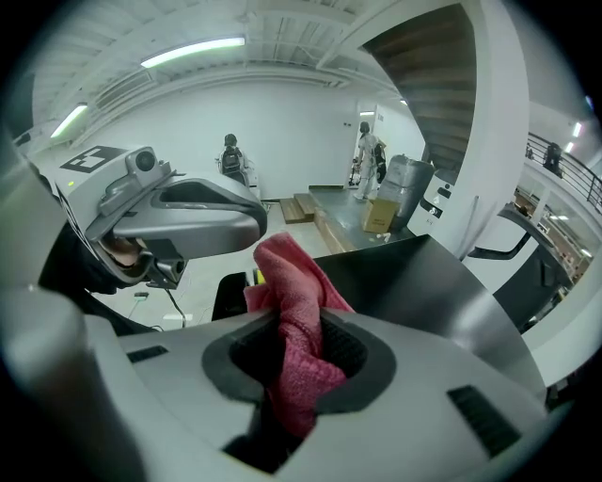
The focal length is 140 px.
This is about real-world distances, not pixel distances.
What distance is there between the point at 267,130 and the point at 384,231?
2.77 meters

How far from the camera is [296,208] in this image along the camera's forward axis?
2.86 meters

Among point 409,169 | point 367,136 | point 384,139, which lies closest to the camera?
point 409,169

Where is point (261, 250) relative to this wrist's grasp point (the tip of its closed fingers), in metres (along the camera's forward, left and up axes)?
(0.013, 0.025, 0.042)

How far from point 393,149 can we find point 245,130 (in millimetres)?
3403

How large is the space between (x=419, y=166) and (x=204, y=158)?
3.71 metres

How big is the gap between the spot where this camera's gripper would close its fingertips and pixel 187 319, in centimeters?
180.7

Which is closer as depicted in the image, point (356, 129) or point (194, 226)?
point (194, 226)

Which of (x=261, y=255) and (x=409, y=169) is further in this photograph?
(x=409, y=169)

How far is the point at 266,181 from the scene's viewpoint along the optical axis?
2950mm

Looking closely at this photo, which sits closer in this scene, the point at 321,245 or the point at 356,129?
the point at 321,245

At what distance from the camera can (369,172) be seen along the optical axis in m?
2.57

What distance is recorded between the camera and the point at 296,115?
2285mm

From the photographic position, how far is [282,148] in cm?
262.3

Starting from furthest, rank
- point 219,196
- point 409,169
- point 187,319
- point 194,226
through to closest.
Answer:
1. point 409,169
2. point 187,319
3. point 219,196
4. point 194,226

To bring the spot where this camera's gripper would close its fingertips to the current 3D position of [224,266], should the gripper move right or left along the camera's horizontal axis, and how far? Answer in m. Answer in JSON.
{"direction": "left", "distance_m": 0.987}

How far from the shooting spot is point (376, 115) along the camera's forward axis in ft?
7.68

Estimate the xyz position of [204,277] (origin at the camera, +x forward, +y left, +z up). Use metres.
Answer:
(1.608, 1.217, -0.511)

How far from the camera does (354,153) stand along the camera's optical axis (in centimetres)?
301.0

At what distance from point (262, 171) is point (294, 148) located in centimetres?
84.0

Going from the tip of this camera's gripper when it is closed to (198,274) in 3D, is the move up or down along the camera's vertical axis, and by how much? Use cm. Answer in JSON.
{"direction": "down", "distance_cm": 43.4}

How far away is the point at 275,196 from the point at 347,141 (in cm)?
212.8

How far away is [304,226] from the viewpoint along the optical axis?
2.52 metres

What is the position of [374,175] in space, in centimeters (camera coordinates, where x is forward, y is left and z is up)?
(258.3, -157.8, 128.8)

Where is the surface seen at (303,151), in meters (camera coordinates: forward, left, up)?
(2.754, -0.105, 1.858)

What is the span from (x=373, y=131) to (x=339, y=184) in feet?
5.08

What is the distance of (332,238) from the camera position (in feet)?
6.32
